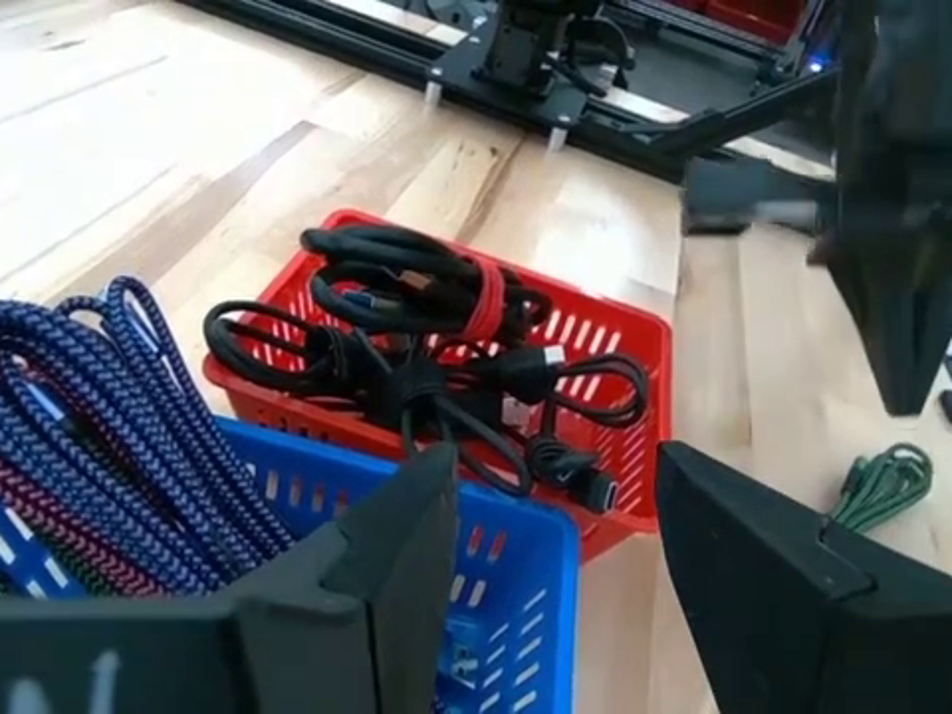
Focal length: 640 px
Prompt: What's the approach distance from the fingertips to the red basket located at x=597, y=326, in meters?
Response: roughly 0.173 m

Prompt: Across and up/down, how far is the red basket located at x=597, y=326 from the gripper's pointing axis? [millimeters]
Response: 31 mm right / 25 mm down

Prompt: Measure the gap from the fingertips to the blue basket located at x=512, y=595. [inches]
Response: roughly 4.1 in

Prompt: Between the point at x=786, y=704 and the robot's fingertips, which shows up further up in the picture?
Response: the robot's fingertips

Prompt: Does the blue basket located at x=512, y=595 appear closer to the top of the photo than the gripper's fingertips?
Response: no

